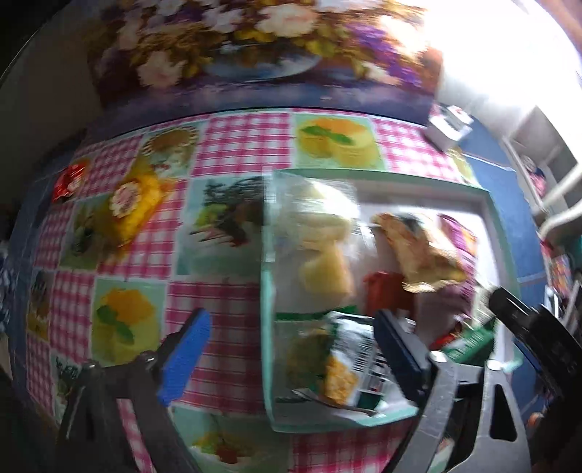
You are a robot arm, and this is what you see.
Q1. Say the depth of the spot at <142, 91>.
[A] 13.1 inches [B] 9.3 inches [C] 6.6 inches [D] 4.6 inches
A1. B

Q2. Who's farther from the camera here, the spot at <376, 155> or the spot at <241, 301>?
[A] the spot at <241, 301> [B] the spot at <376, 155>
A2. B

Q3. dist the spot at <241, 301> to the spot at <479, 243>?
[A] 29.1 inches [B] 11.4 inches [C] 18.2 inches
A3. B

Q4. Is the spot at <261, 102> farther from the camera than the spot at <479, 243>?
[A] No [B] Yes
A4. B

